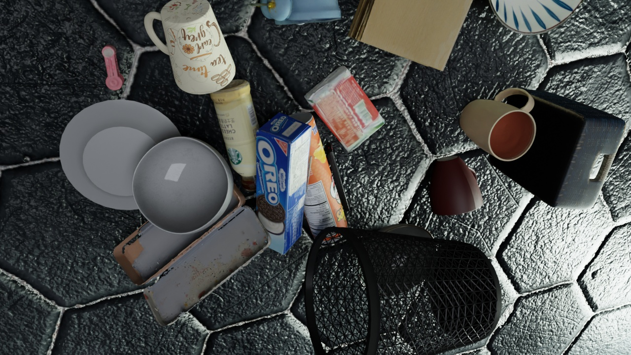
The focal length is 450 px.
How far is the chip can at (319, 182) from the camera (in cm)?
71.9
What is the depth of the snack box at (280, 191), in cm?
67.3
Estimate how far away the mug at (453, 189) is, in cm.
78.9
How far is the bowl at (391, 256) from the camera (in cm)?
82.5
